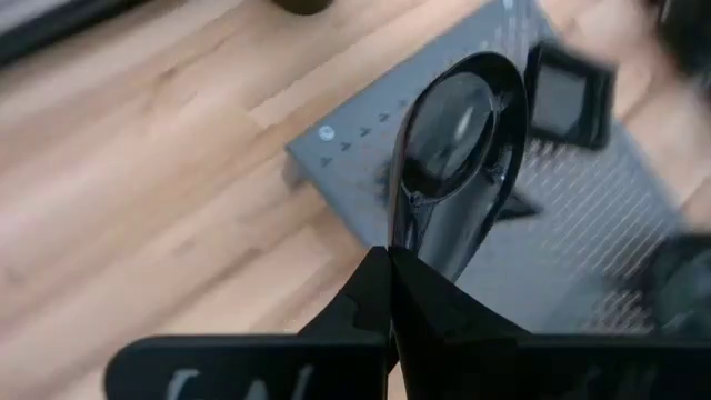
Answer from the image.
Along the optical axis, what's the offset from the teardrop plate at [461, 140] to the spot at pixel [631, 278]? Tell me briefly. Just about 14.1 centimeters.
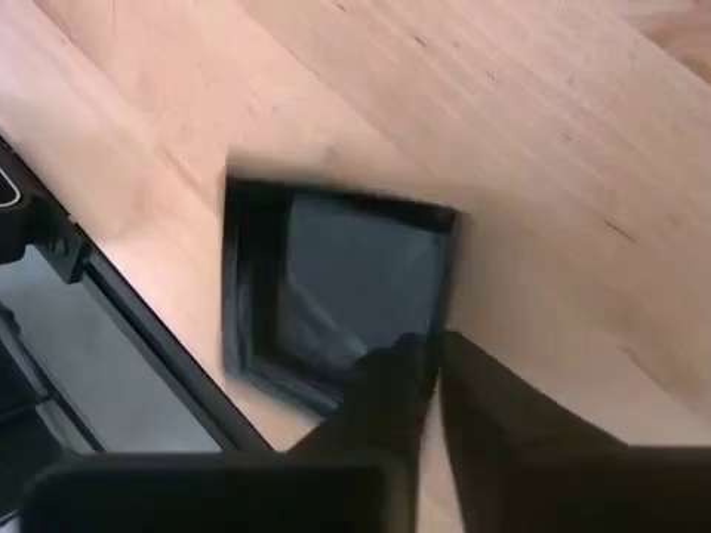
Along the optical axis, what's the offset from the spot at pixel [412, 274] to the spot at pixel [52, 28]? Tell me briefly. Just about 5.3 centimeters.
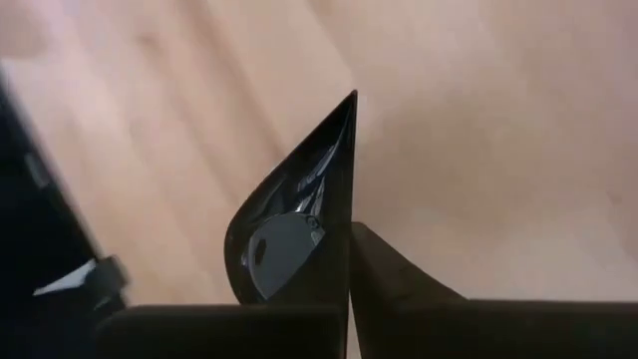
Along the optical axis, what's the offset from the spot at pixel [513, 84] to the spot at pixel [45, 69]? Tell me briefly. Just about 12.2 centimeters.
